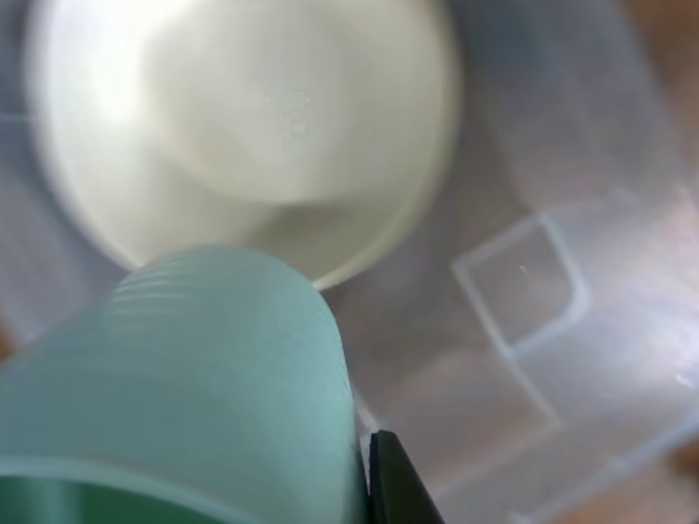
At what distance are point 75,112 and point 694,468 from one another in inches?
18.96

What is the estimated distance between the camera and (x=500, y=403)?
1.205ft

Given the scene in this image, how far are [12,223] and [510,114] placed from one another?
328 millimetres

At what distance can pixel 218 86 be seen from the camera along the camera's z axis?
0.328m

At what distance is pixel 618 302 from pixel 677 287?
0.146 ft

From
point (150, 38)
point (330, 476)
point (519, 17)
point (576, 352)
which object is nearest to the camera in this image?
point (330, 476)

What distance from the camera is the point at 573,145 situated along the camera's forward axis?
1.147 ft

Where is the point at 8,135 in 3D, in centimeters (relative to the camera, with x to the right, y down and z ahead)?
(-21.1, -7.8, 33.3)

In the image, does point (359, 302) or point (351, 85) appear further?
point (359, 302)

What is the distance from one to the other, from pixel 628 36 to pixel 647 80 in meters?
0.032

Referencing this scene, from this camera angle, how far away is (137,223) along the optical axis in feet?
1.015

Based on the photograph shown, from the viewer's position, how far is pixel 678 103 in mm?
350

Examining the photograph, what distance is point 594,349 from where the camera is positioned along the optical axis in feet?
1.203

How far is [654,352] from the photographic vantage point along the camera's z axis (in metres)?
0.369

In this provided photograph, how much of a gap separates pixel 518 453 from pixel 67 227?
0.343m

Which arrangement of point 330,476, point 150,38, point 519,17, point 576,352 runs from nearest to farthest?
1. point 330,476
2. point 150,38
3. point 519,17
4. point 576,352

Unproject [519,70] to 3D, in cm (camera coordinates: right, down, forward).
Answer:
(11.2, -12.5, 34.3)

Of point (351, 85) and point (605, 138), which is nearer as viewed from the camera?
point (351, 85)

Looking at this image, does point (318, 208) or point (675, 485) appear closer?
point (318, 208)

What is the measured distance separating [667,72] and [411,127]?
19.6 centimetres

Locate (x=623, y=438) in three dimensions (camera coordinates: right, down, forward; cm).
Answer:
(20.2, 13.0, 37.5)

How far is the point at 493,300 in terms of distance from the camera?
1.177ft

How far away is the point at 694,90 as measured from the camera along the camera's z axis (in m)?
0.349
